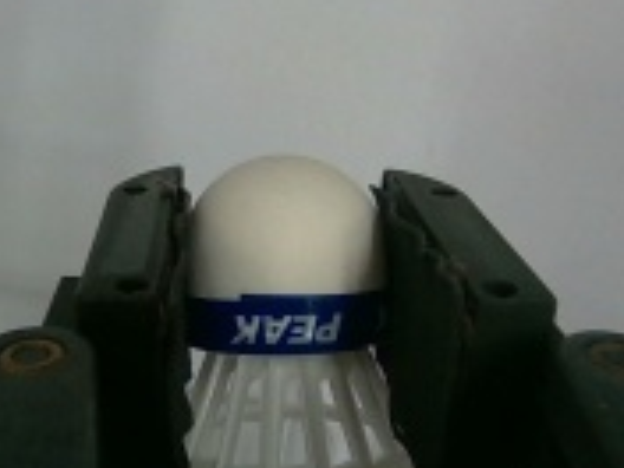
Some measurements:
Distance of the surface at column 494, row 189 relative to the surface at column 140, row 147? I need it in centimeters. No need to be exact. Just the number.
12
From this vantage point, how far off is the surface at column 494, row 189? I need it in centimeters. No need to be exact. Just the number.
27
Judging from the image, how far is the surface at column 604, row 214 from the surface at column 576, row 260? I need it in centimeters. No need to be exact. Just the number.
2
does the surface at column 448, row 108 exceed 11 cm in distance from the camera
yes
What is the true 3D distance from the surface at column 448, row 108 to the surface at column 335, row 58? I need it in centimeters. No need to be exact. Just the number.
4
